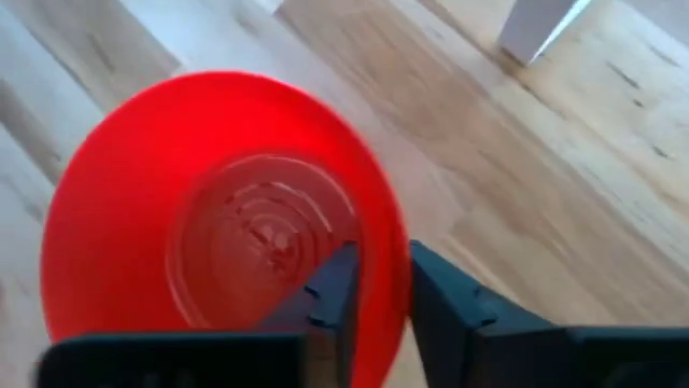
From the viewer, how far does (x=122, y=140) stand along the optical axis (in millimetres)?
122

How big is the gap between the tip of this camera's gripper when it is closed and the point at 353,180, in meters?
0.03

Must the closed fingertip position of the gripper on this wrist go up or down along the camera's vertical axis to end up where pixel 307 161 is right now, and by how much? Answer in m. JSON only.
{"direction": "up", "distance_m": 0.031}

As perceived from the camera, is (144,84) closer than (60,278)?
No

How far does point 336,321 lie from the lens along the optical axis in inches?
2.36

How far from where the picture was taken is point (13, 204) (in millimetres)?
178

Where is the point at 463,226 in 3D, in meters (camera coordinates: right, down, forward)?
(0.043, 0.012, 0.134)

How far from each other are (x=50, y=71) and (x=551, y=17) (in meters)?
0.23

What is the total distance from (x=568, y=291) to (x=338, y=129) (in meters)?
0.10

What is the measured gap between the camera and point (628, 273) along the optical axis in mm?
122

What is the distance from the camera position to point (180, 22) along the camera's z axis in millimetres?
164

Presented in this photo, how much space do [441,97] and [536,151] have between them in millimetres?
41

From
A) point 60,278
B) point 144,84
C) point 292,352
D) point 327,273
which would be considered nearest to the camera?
point 292,352

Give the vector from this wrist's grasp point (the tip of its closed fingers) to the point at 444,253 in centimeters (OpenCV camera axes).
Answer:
(2.6, 0.4, 2.6)

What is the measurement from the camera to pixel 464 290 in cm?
7.2

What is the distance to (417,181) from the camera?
13.8cm

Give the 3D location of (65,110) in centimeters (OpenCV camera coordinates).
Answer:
(-14.4, -4.3, 17.5)

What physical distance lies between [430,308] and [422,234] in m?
0.06

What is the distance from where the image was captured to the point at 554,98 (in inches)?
5.10

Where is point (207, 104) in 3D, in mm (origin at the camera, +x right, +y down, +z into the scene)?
(-49, -31, 121)

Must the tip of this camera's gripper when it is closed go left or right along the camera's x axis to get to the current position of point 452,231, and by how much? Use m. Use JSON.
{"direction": "right", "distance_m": 0.029}

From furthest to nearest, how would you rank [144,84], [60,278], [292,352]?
1. [144,84]
2. [60,278]
3. [292,352]

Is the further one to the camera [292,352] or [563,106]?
[563,106]

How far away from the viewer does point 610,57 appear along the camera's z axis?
0.412 ft

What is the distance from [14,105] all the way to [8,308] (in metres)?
0.10

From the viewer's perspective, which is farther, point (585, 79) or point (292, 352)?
point (585, 79)

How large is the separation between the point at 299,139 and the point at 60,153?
0.446 feet
